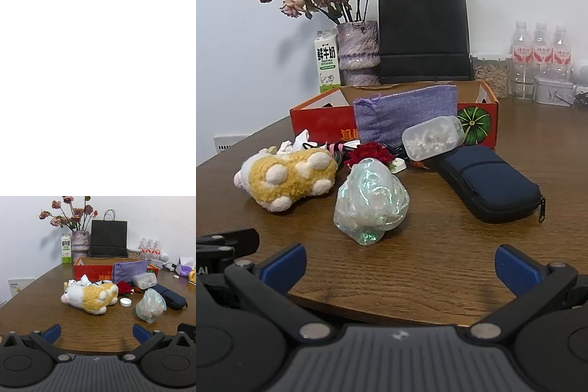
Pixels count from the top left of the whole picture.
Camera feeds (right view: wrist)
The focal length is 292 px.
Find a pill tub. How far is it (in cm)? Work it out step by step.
Pixel: (432, 138)
Edge pixels: (427, 120), (439, 154)
Apparent size = √((439 − 427)² + (154 − 120)²) = 36 px
Real size ≈ 4.2 cm
Depth = focal length × real size / apparent size = 292 × 4.2 / 36 = 34.1 cm
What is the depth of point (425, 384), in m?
0.042
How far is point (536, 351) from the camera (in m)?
0.047
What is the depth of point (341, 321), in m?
0.191
